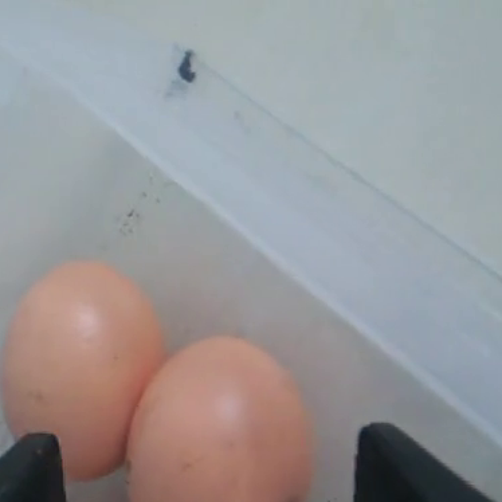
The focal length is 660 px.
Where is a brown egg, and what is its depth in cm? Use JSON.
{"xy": [220, 457], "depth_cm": 12.9}
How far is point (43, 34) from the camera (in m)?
0.218
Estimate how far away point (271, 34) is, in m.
0.178
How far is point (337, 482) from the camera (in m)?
0.178
